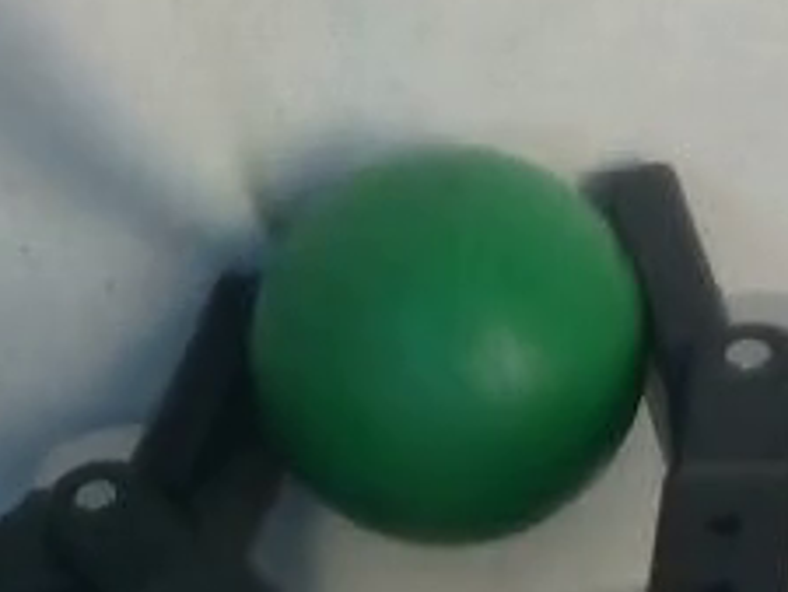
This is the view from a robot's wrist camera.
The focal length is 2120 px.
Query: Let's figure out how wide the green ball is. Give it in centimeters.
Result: 4.0 centimeters
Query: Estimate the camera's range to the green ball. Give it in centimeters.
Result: 20.9 centimeters
